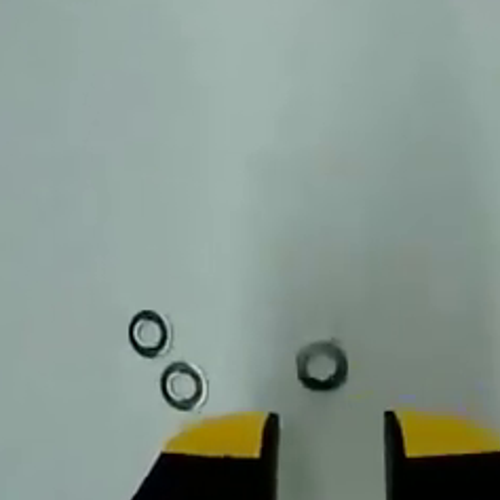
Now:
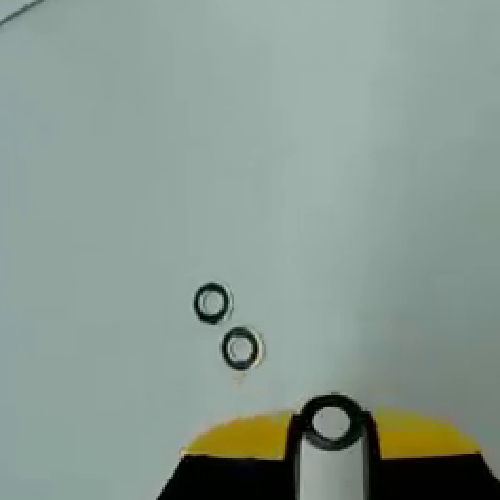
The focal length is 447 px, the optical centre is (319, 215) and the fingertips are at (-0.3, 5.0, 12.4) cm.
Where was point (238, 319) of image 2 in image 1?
[178, 353]
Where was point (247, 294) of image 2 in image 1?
[186, 324]
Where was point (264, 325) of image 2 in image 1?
[208, 362]
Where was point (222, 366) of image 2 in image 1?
[161, 403]
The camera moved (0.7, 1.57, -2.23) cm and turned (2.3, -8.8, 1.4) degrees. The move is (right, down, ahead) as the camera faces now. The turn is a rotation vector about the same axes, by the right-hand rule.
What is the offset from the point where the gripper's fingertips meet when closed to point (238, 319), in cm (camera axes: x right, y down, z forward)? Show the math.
Same point in image 1: (178, 353)
Lens distortion: too large to triangulate
Depth by eye ≈ 19.3 cm
Right of the camera ≈ -3.6 cm
Down from the camera ≈ 4.6 cm
From the fingertips = (right, down, depth) - fingertips = (-3.6, 4.6, 19.3) - (-0.3, 5.0, 12.4) = (-3.3, -0.4, 6.9) cm
Would the fingertips close on that exact spot? no
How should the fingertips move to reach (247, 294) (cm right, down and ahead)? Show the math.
Same point in image 1: (186, 324)
Lens distortion: small
Corrected for the turn = (186, 324) rotated by (-2.3, 8.8, -1.4) degrees = (260, 342)
Parallax in y = 342 - 294 = 48 px
Pixels from centre = 342 - 215 = 127 px
Depth = (focal length * move down - pixels from centre * move ahead) / parallax = (447 * 1.57 - 127 * (-2.23)) / 48 = (701.79 - (-283.21)) / 48 = 985 / 48 = 20.5 cm
Right of the camera = (x - centre x) * depth / focal length = (247 - 319) * 20.5 / 447 = -3.3 cm
Down from the camera = (y - centre y) * depth / focal length = (294 - 215) * 20.5 / 447 = 3.6 cm
From the fingertips = (right, down, depth) - fingertips = (-3.3, 3.6, 20.5) - (-0.3, 5.0, 12.4) = (-3.0, -1.4, 8.1) cm
Would the fingertips close on that exact spot? no
